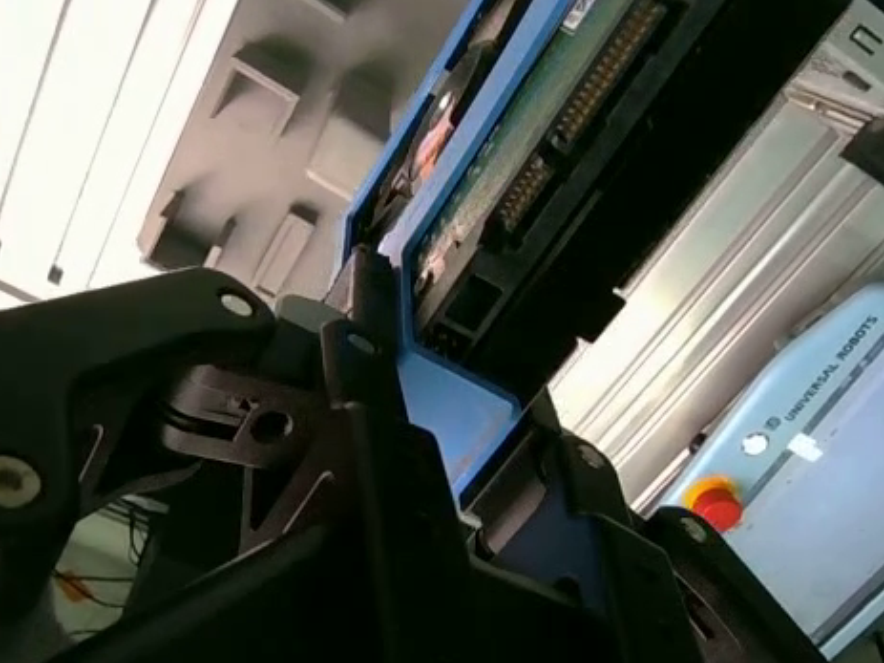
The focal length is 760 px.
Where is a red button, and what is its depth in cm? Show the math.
Pixel: (716, 503)
Opposite edges: (702, 492), (739, 523)
Apparent span = sqrt((739 - 702)**2 + (523 - 492)**2) = 48 px
Real span ~ 3.1 cm
Distance = focal length * real span / apparent span = 760 * 3.1 / 48 = 49.1 cm
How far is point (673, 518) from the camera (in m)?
0.13
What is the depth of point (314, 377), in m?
0.12
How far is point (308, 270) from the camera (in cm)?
45.7
